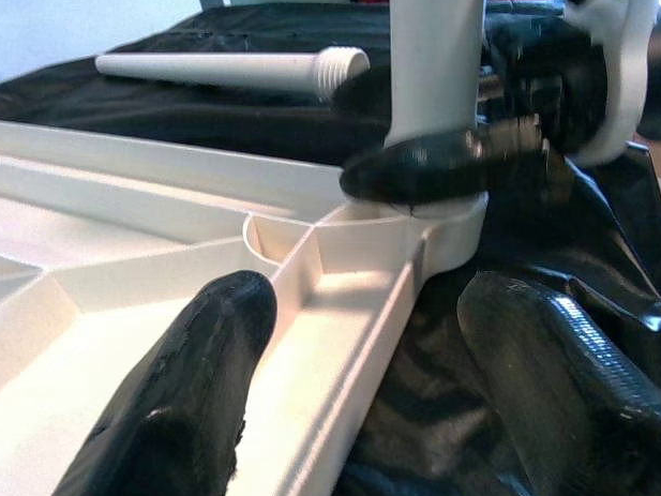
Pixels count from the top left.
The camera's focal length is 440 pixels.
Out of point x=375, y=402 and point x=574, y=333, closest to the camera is point x=574, y=333.
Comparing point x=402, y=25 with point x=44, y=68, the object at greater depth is point x=44, y=68.
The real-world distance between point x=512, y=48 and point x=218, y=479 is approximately one hundred seventy-six millimetres.
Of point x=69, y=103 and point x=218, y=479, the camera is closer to point x=218, y=479.
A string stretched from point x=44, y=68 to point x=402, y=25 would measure five hundred eighty-four millimetres.
